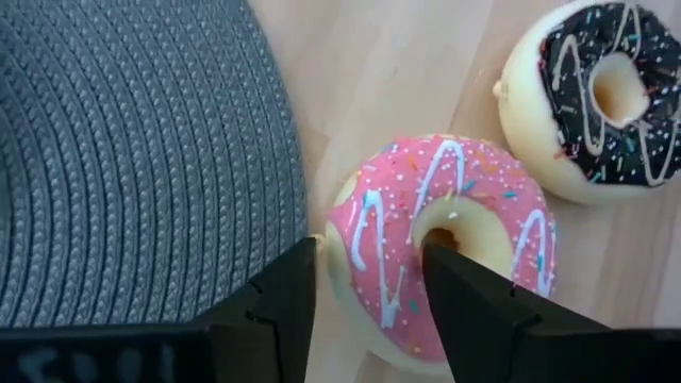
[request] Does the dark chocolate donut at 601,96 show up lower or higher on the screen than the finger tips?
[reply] In the camera image, the dark chocolate donut at 601,96 appears higher than the finger tips.
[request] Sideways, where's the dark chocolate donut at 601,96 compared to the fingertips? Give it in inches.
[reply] Roughly 3.7 in right.
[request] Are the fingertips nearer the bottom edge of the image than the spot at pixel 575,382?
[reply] No.
